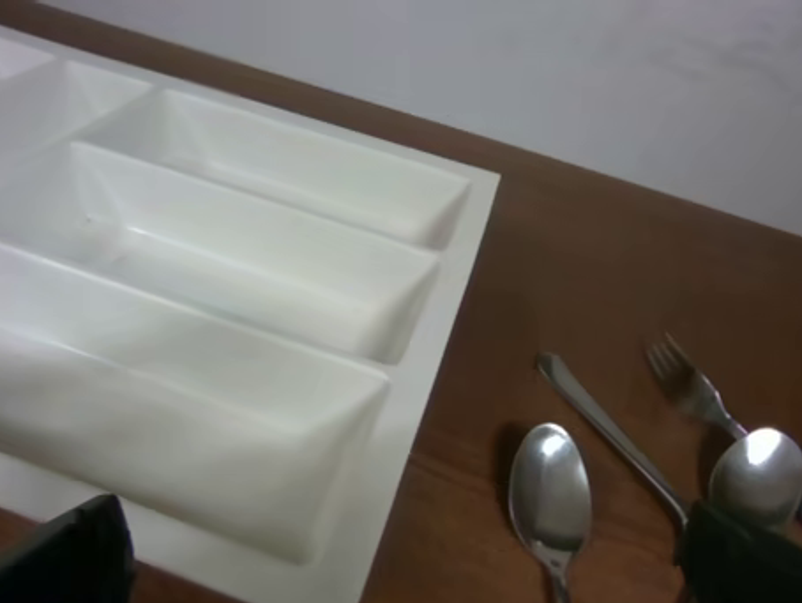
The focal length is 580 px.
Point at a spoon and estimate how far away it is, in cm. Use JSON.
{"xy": [548, 488], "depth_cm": 25.9}
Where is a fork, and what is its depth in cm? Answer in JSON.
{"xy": [689, 391], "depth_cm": 35.7}
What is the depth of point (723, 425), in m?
0.340
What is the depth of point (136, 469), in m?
0.248
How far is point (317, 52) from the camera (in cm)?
59.5
